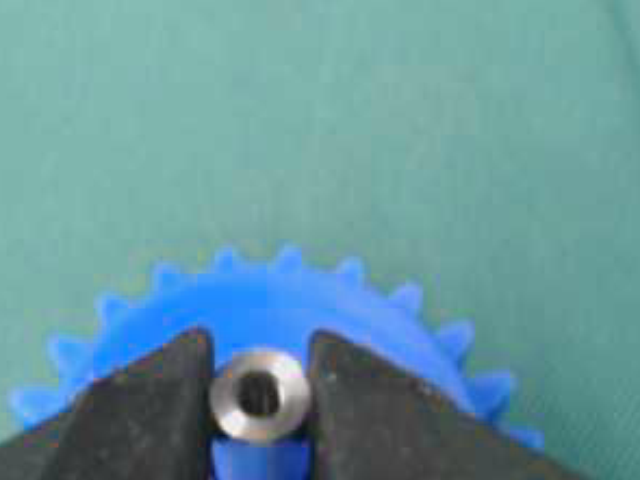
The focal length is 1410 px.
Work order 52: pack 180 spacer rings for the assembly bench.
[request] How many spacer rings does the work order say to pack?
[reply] The work order says to pack 180 spacer rings.
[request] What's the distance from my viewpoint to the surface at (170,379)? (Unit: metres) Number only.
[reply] 0.131
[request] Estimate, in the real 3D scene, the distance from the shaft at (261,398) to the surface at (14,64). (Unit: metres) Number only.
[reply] 0.140
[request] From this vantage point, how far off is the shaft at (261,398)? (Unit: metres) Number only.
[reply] 0.144
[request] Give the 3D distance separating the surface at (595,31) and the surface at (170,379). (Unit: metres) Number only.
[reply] 0.164
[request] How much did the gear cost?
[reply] Can't tell from the photo.
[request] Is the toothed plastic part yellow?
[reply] No, it's blue.
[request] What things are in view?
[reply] A blue gear, a hollow silvery metal piece, dark gripper fingers and a green surface.
